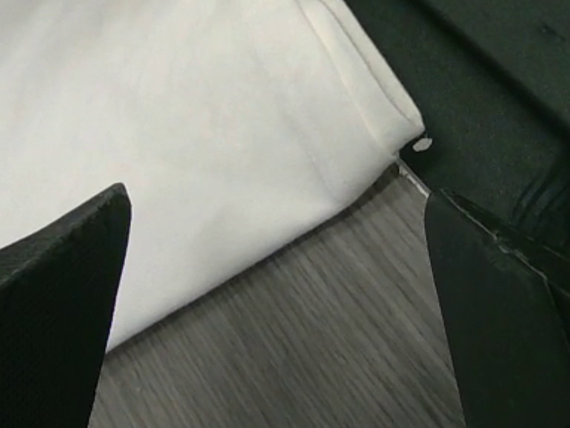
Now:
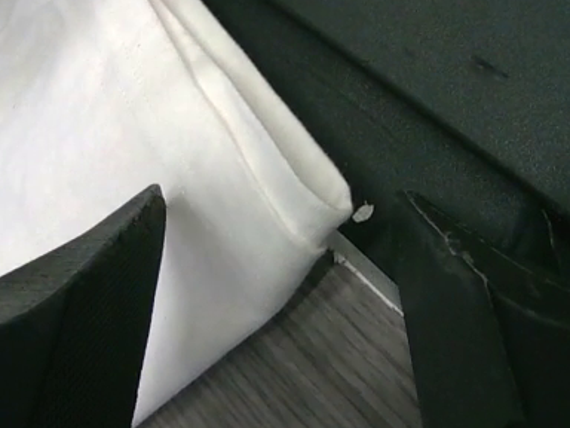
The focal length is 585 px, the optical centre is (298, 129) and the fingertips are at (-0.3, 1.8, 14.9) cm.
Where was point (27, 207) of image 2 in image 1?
[139, 102]
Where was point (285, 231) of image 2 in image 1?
[368, 136]
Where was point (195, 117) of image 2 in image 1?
[300, 40]
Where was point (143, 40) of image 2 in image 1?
out of view
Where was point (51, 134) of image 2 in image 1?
[168, 42]
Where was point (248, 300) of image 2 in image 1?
[327, 192]
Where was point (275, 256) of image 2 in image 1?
[356, 156]
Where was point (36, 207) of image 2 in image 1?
[147, 103]
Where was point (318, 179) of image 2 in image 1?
[399, 100]
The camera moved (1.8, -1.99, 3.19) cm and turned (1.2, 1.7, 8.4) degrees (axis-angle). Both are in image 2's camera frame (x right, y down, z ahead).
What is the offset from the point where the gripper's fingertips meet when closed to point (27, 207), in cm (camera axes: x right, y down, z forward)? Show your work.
In image 1: (139, 102)
Lens distortion: small
Corrected for the turn = (139, 102) rotated by (-1.2, -1.7, -8.4) degrees = (119, 139)
Shift in x = 119 - 27 = 92 px
Pixels from centre = 119 - 298 = -179 px
Depth = (focal length * move right - pixels from centre * move ahead) / shift = (585 * 1.8 - (-179) * 3.19) / 92 = (1053 - (-571.01)) / 92 = 1624.01 / 92 = 17.7 cm
Right of the camera = (x - centre x) * depth / focal length = (27 - 298) * 17.7 / 585 = -8.2 cm
Down from the camera = (y - centre y) * depth / focal length = (207 - 129) * 17.7 / 585 = 2.4 cm
From the fingertips = (right, down, depth) - fingertips = (-8.2, 2.4, 17.7) - (-0.3, 1.8, 14.9) = (-7.9, 0.6, 2.8) cm
Between the fingers? no
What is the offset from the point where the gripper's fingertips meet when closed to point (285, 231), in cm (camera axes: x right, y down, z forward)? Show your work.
In image 1: (368, 136)
Lens distortion: small
Corrected for the turn = (368, 136) rotated by (-1.2, -1.7, -8.4) degrees = (352, 139)
Shift in y = 139 - 231 = -92 px
Pixels from centre = 139 - 129 = 10 px
Depth = (focal length * move down - pixels from centre * move ahead) / shift = (585 * (-1.99) - 10 * 3.19) / (-92) = (-1164.15 - 31.9) / (-92) = -1196.05 / (-92) = 13.0 cm
Right of the camera = (x - centre x) * depth / focal length = (285 - 298) * 13.0 / 585 = -0.3 cm
Down from the camera = (y - centre y) * depth / focal length = (231 - 129) * 13.0 / 585 = 2.3 cm
From the fingertips = (right, down, depth) - fingertips = (-0.3, 2.3, 13.0) - (-0.3, 1.8, 14.9) = (0.0, 0.5, -1.9) cm
Between the fingers? maybe
